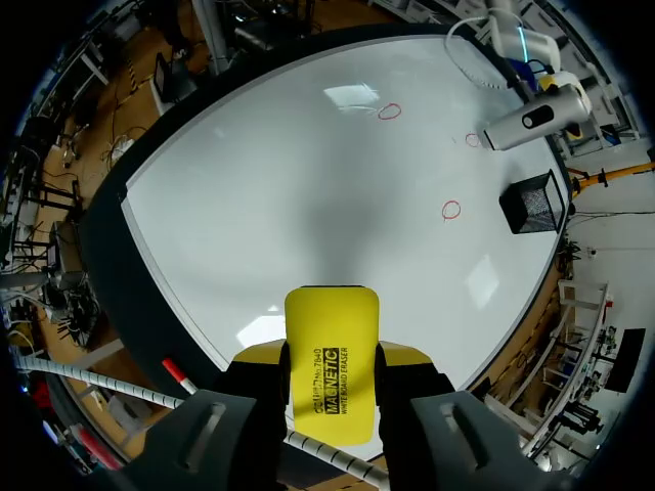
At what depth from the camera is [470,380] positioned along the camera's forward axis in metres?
0.263

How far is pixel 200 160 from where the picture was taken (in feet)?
0.700

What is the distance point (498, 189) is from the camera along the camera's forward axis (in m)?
0.273

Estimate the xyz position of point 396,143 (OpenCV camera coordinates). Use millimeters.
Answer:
(83, -138, 247)

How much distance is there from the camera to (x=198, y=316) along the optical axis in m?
0.212

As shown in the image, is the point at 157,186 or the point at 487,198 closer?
the point at 157,186

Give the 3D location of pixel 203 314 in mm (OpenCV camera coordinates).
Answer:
(-152, 75, 213)

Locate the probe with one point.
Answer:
[537,117]

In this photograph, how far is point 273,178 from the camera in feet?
0.742

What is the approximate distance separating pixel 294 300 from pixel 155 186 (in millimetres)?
262

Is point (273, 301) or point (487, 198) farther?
point (487, 198)

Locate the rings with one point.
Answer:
(450, 210)

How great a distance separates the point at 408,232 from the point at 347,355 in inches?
7.44

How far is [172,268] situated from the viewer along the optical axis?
20.8cm

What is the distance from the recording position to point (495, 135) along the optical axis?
0.226 m

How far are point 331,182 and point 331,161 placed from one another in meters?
0.027

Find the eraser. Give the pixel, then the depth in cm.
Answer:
(330,362), 9.3 cm

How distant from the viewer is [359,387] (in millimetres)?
89

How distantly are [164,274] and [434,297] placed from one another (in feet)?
1.125
